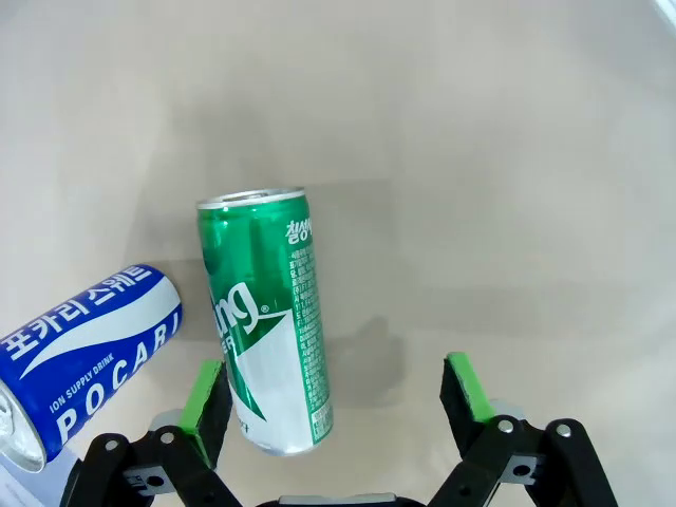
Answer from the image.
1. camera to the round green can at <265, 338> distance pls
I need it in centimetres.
16.1 cm
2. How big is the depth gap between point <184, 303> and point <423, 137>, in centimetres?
3.7 cm
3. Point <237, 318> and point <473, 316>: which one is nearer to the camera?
Point <237, 318>
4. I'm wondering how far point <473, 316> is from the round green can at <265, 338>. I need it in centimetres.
11.5 cm
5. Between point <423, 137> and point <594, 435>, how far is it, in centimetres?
24.6 cm
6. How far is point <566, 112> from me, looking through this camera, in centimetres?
16.9 cm
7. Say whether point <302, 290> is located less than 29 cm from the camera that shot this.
Yep
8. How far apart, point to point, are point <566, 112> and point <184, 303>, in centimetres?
24.5 cm
